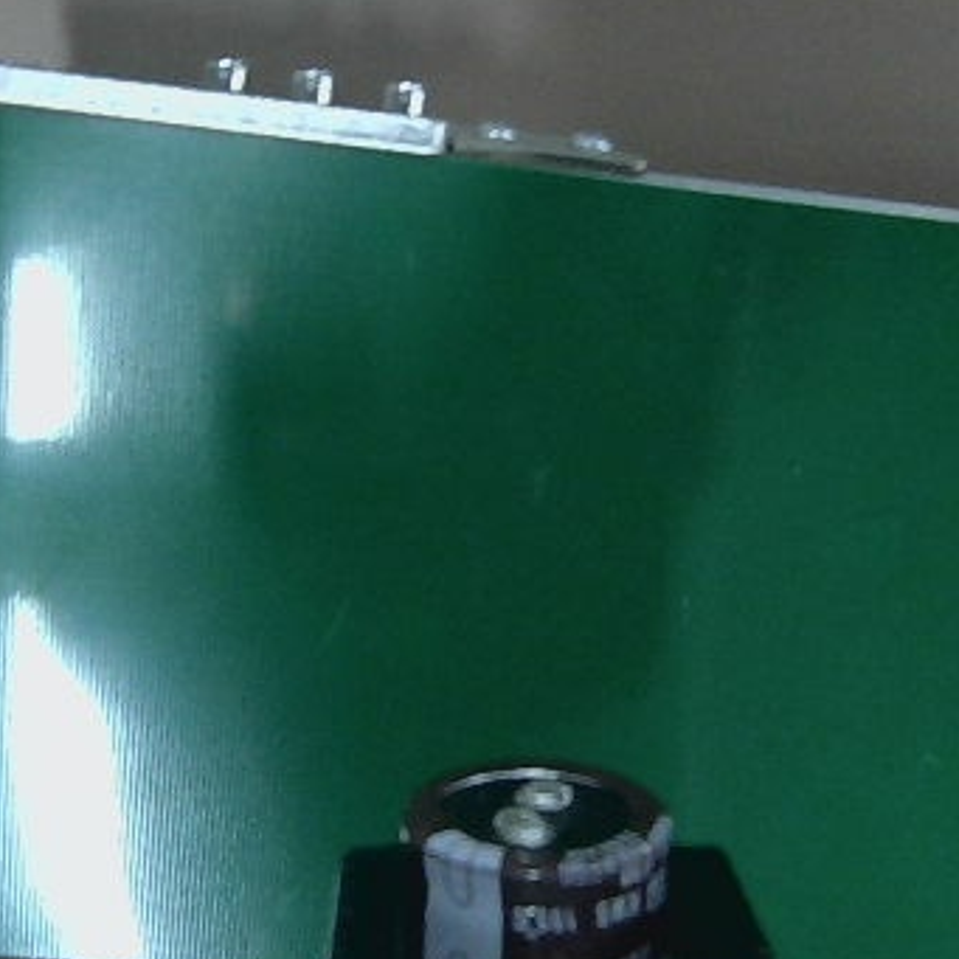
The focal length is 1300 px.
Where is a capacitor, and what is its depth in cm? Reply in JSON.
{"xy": [541, 921], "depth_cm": 13.6}
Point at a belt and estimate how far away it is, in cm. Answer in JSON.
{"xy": [648, 487], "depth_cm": 22.4}
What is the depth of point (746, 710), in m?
0.236
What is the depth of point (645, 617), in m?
0.230
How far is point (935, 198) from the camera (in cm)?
28.5
